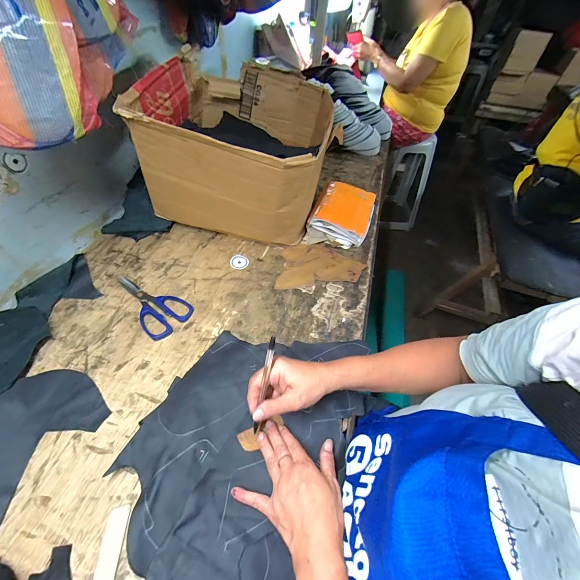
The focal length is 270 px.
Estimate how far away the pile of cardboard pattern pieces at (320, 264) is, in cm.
61.0
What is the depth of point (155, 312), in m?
0.506
